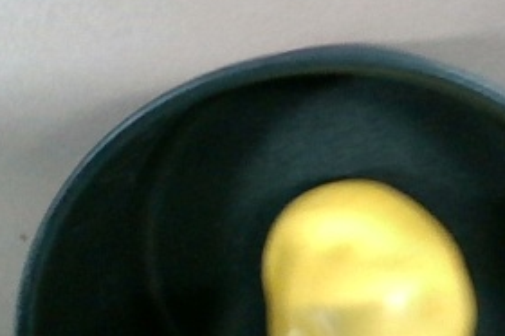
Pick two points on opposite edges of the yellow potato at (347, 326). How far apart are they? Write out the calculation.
Real span ≈ 6.6 cm
Edge pixels: (267, 334), (475, 314)
Span in pixels = √((475 − 267)² + (334 − 314)²) = 209 px
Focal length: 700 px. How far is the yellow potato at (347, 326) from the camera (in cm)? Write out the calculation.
Depth = focal length × real span ÷ span in pixels = 700 × 6.6 ÷ 209 = 22.1 cm
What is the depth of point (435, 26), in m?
0.245
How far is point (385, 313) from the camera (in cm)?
20.7
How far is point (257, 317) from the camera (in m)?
0.264
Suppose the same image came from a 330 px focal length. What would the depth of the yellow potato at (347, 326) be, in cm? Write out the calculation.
Depth = focal length × real span ÷ span in pixels = 330 × 6.6 ÷ 209 = 10.4 cm
